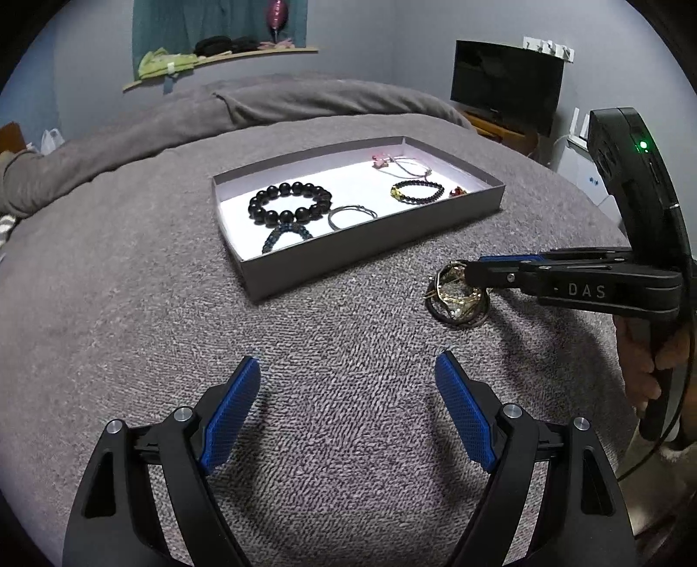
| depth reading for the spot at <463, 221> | 0.251 meters |
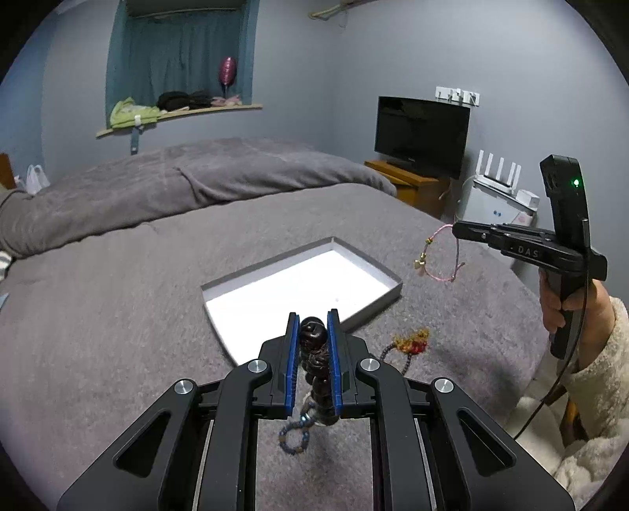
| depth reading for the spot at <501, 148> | 0.984 meters |
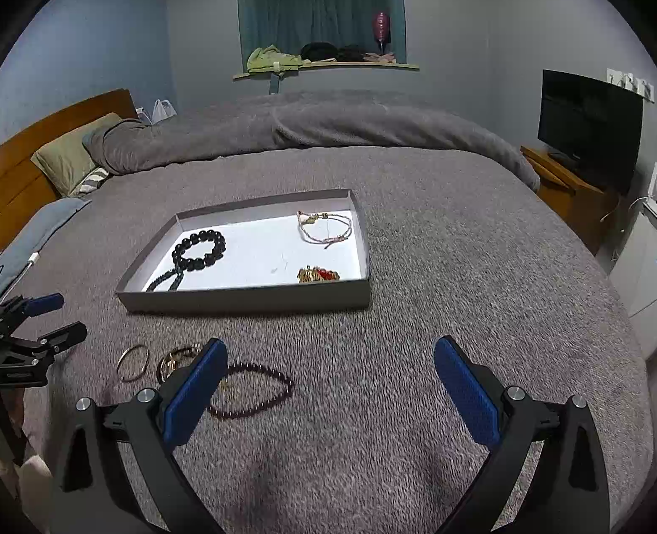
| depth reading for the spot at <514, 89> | 1.284 meters |
